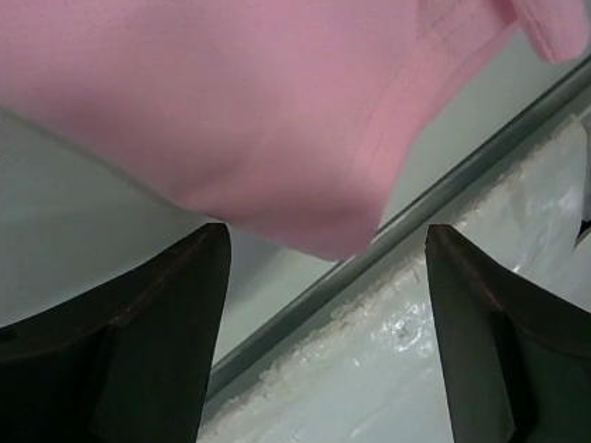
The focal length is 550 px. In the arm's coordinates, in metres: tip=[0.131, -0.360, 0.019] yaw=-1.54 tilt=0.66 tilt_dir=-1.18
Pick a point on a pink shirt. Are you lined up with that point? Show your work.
Pink shirt: pixel (175, 11)
Spot straight below the gripper: (287, 195)
Gap right in the image ≈ -0.022 m
Gap up in the image ≈ 0.062 m
Image right, in the arm's axes = (cos(yaw), sin(yaw)) = (cos(-1.54), sin(-1.54)) = (0.031, -1.000)
Image up, in the arm's axes = (-sin(yaw), cos(yaw)) = (1.000, 0.031)
Move = gap right × image right + gap up × image up = -0.022 × (0.031, -1.000) + 0.062 × (1.000, 0.031) = (0.061, 0.024) m
New position = tip + move = (0.131, -0.360) + (0.061, 0.024) = (0.192, -0.336) m
Distance to move = √(0.061² + 0.024²) = 0.066 m
Lined up (within 0.02 m)? 0.066 ≥ 0.02, so no
